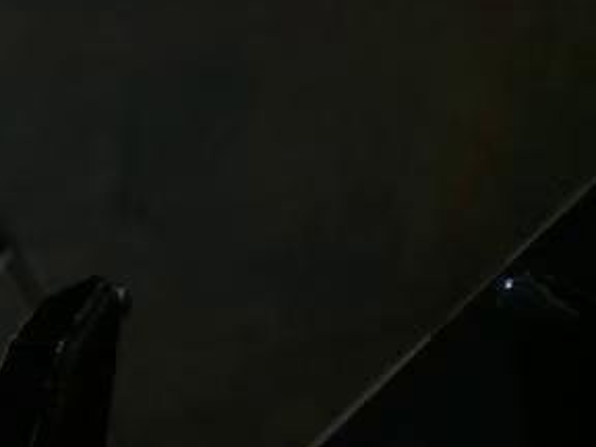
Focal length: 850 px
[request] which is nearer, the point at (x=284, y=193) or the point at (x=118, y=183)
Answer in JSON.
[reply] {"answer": "point at (x=118, y=183)"}
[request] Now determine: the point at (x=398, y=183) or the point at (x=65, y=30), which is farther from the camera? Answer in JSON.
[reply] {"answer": "point at (x=398, y=183)"}
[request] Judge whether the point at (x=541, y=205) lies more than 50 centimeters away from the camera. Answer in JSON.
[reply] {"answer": true}
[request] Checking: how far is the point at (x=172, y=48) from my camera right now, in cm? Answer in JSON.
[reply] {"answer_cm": 37.0}
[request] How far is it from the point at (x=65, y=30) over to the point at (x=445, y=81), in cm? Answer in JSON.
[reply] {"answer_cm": 30.7}
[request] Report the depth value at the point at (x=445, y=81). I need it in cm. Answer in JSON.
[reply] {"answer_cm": 56.4}
